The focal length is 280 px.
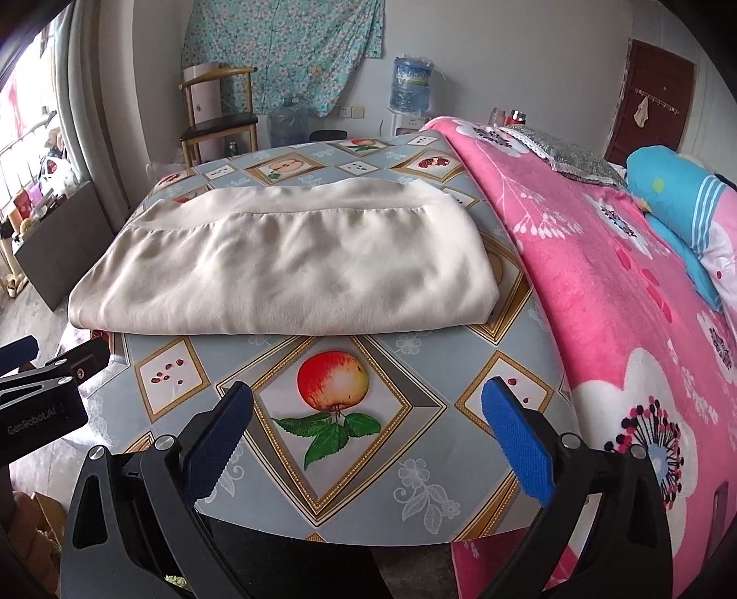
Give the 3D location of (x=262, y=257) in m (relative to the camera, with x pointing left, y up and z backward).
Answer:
(0.104, 0.048, -0.272)

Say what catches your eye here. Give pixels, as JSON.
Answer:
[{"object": "pink blanket", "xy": [622, 300]}]

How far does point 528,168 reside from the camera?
533 millimetres

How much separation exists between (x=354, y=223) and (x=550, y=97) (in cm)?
253.7

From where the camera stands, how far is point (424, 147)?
1.812 feet

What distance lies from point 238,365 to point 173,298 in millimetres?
92

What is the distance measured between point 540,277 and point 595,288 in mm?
79

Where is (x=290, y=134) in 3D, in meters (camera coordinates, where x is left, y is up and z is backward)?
(0.481, 1.108, -1.566)

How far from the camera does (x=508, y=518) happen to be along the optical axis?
14.2 cm

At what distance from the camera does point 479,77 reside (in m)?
1.447

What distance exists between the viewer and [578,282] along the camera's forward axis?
278 millimetres

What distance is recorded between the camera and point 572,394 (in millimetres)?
228

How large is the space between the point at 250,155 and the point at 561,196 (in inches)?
27.50

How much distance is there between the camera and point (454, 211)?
12.44 inches

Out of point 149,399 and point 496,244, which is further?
point 496,244

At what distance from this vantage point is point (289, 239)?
29.3cm

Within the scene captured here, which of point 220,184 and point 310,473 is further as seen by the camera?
point 220,184

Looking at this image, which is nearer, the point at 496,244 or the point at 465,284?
the point at 465,284
